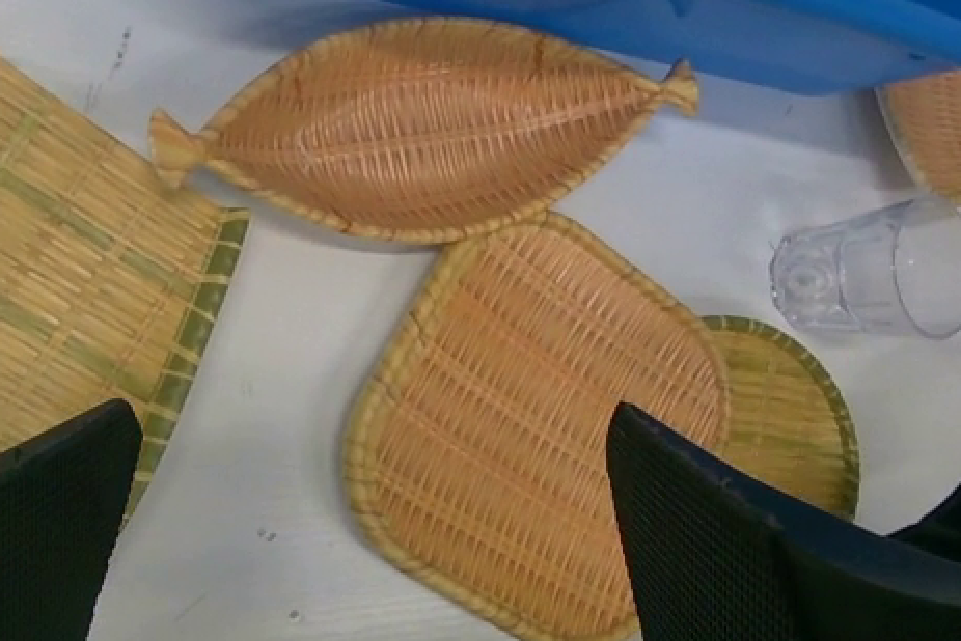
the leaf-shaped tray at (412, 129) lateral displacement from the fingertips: right: 1 cm
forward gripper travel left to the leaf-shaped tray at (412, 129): 25 cm
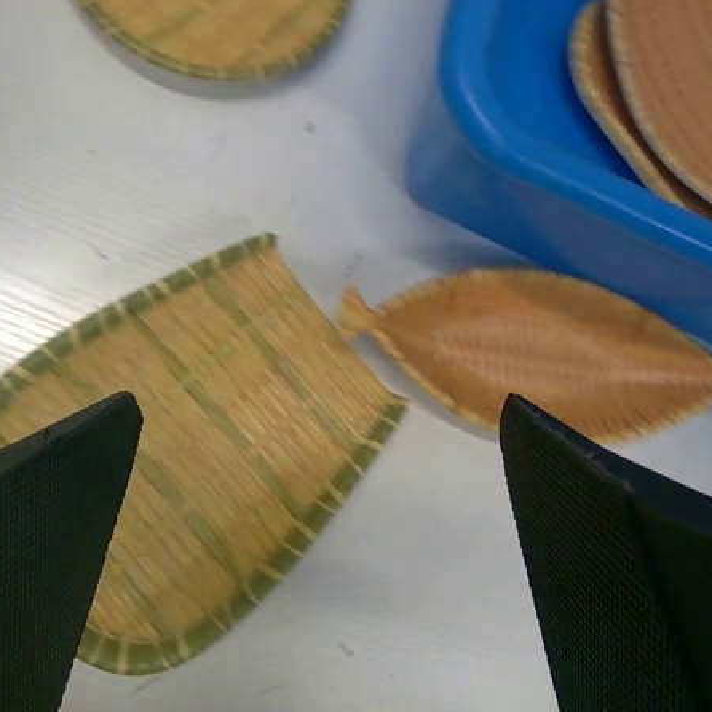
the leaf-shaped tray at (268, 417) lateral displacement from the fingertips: left: 3 cm
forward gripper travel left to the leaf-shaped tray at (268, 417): 10 cm
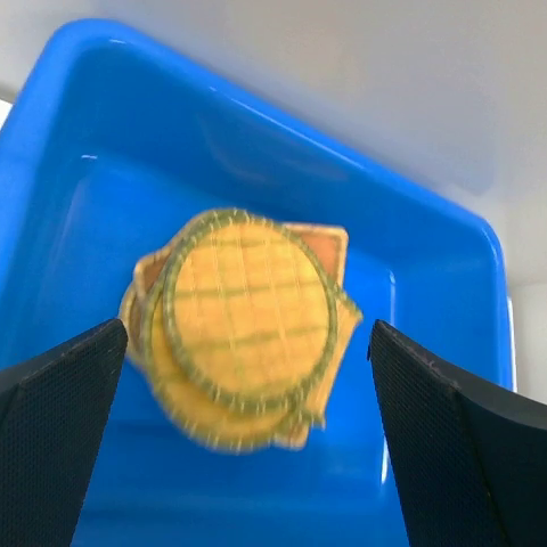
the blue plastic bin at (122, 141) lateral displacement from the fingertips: left: 13 cm
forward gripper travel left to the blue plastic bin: 27 cm
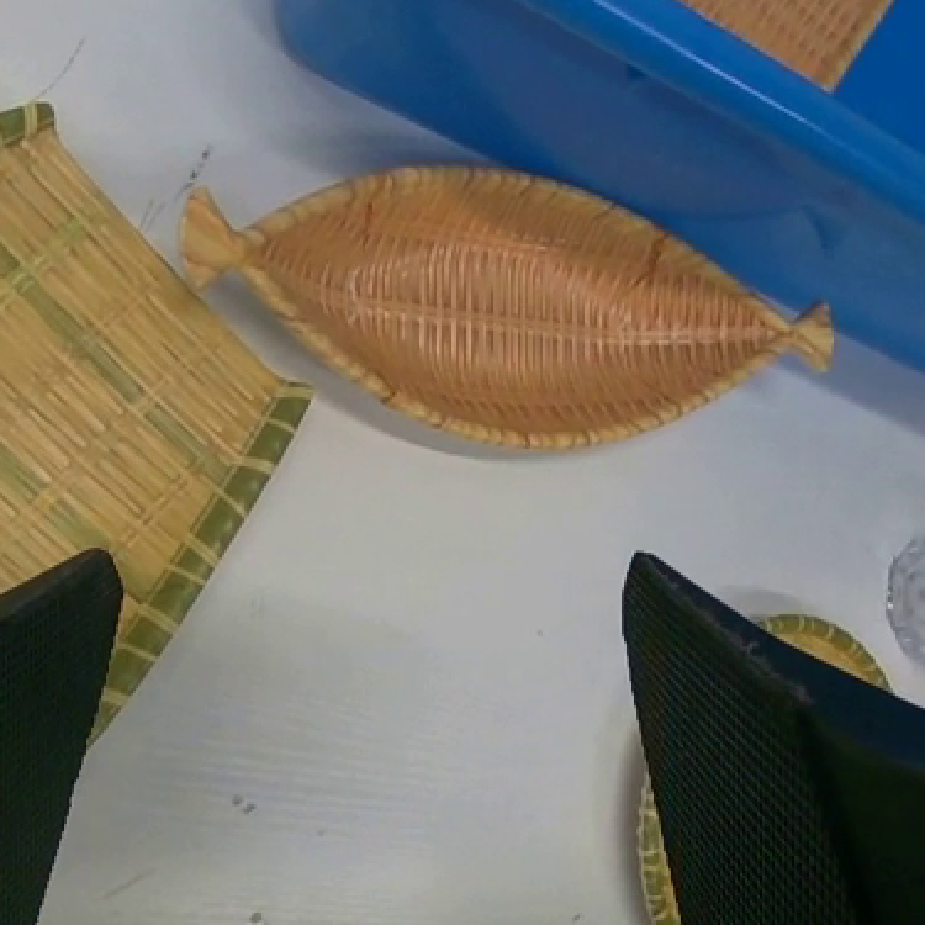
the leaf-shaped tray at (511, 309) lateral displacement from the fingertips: right: 5 cm
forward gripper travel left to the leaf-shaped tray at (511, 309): 22 cm
